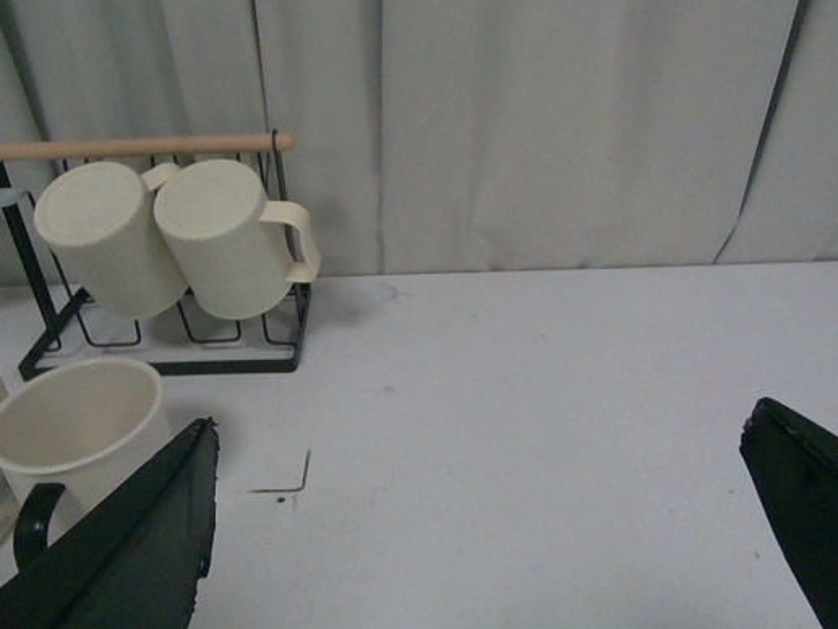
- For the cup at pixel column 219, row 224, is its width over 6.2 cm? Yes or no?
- yes
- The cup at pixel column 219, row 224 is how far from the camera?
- 42.7 cm or so.
